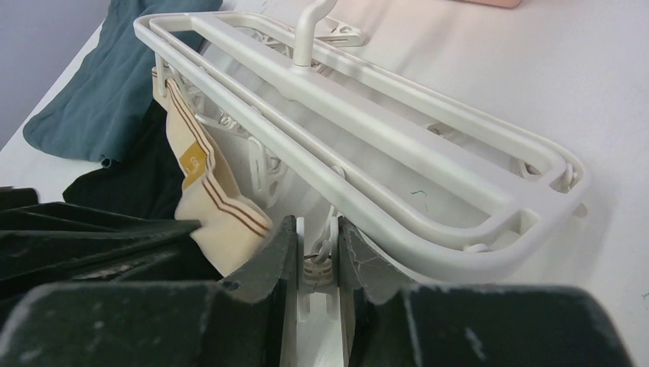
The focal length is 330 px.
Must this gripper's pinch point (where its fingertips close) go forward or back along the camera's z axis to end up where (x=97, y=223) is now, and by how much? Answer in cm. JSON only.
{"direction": "forward", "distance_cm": 1.9}

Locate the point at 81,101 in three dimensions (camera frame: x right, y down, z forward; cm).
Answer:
(-30.1, -10.4, 40.9)

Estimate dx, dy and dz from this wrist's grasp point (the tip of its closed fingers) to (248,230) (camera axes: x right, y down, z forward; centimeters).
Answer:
(-3.5, 0.6, 1.2)

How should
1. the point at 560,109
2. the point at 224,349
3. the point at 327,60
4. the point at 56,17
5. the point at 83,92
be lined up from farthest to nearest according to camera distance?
the point at 56,17, the point at 83,92, the point at 327,60, the point at 560,109, the point at 224,349

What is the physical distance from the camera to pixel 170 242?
16.2 centimetres

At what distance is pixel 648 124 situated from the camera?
0.203 m

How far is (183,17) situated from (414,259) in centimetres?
28.5

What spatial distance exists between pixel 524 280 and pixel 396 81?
0.511 ft

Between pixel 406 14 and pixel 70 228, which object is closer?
pixel 70 228

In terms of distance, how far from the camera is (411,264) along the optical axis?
4.78 inches

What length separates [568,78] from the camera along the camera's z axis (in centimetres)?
23.1

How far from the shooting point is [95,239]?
0.138m

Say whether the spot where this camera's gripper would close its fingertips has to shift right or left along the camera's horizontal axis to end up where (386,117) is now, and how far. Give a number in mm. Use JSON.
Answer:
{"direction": "right", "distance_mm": 36}

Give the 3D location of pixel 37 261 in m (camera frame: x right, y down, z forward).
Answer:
(-0.107, 0.029, 0.123)

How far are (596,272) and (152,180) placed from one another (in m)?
0.366

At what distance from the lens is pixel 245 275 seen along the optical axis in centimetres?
8.2

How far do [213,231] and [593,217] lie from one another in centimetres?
21.8

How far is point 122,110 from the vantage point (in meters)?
0.362

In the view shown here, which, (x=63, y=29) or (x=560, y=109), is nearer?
(x=560, y=109)

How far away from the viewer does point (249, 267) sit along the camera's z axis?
8.8cm

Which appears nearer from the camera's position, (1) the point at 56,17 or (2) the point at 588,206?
(2) the point at 588,206

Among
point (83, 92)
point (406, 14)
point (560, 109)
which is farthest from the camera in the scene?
point (83, 92)

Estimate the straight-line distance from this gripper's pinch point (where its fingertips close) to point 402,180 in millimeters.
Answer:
117

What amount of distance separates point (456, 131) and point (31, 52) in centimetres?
68.3

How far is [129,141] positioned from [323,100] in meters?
0.268

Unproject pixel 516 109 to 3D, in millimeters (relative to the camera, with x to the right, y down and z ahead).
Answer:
(140, -54, 236)

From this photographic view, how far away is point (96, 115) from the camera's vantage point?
38.7cm
